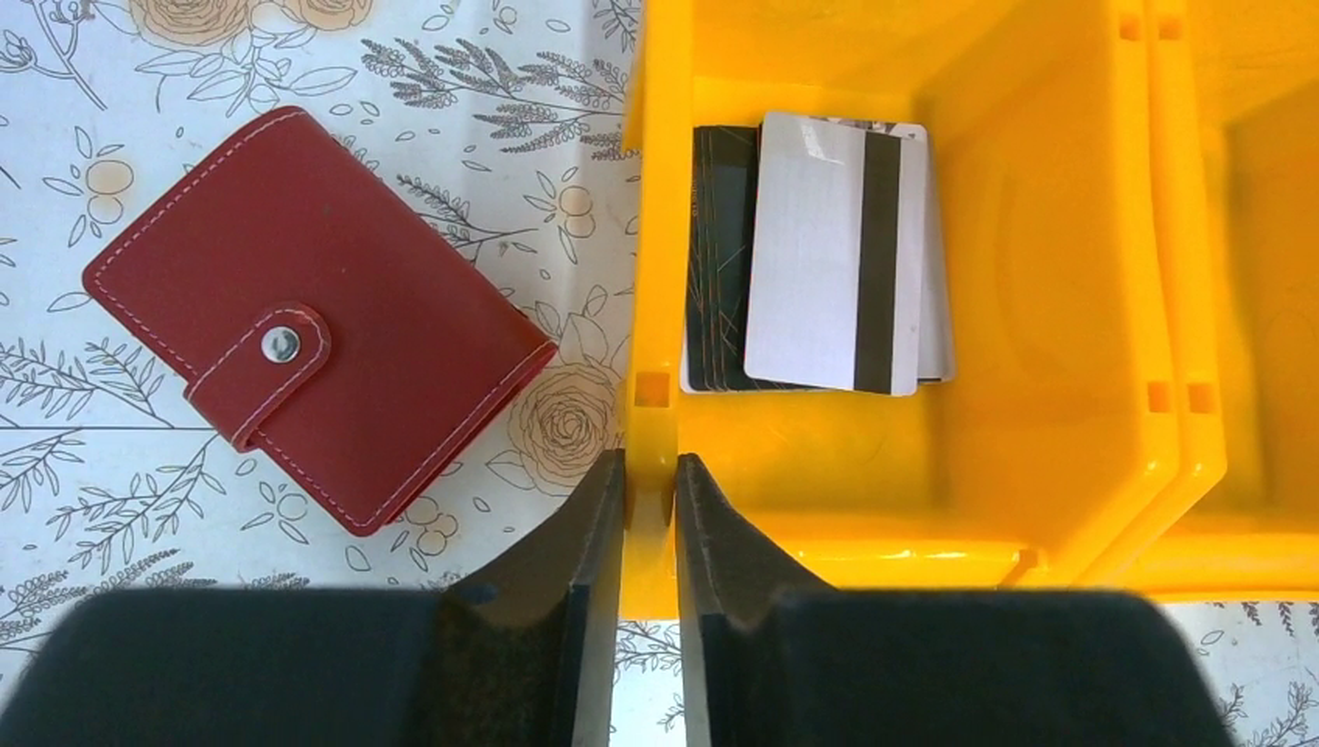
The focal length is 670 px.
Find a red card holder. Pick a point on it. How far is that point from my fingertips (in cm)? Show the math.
Where the fingertips would meet: at (653, 465), depth ≈ 14.9 cm
Red card holder: at (350, 349), depth ≈ 18.2 cm
Forward = object depth − fingertip depth = 18.2 − 14.9 = 3.3 cm
Right of the fingertips ≈ -8.3 cm
Down from the fingertips ≈ -2.7 cm
Total distance = √(forward² + right² + down²) = √(3.3² + (-8.3)² + (-2.7)²) = 9.3 cm
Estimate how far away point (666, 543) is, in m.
0.15
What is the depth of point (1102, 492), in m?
0.16
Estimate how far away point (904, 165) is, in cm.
21.4
